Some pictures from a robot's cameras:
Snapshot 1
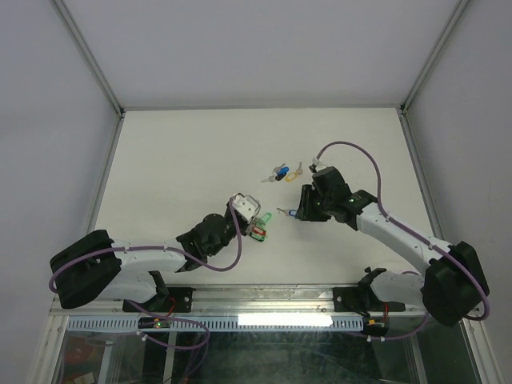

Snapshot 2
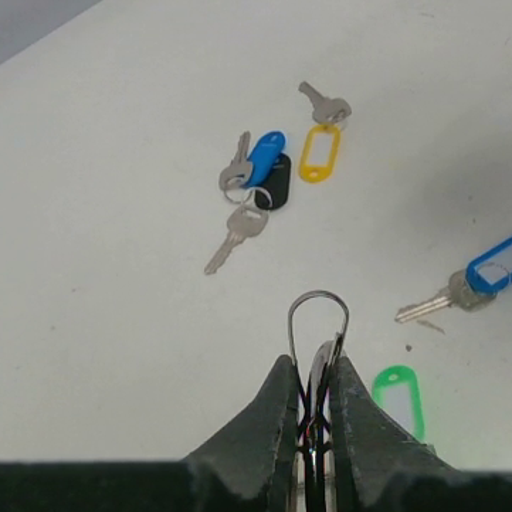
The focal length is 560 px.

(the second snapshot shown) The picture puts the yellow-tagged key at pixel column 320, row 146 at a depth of 36 centimetres.
